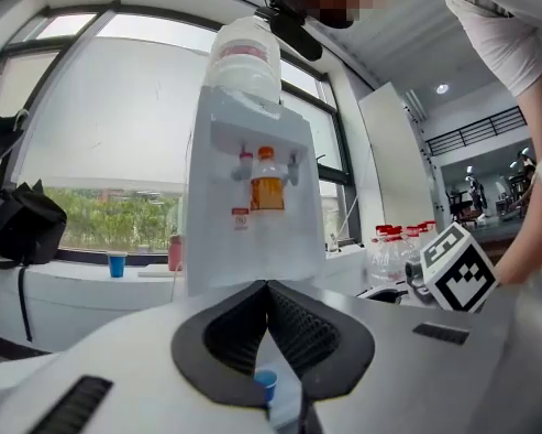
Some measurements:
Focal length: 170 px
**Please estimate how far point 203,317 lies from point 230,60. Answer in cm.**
From point 203,317 to point 230,60 it is 58 centimetres.

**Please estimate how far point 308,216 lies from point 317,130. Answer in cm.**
From point 308,216 to point 317,130 it is 138 centimetres.

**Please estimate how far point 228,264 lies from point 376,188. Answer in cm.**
From point 228,264 to point 376,188 it is 155 centimetres.

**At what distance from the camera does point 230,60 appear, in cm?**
Point 230,60 is at a depth of 35 centimetres.

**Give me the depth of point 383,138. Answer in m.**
Point 383,138 appears at a camera distance of 1.26 metres.

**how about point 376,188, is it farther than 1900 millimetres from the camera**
no

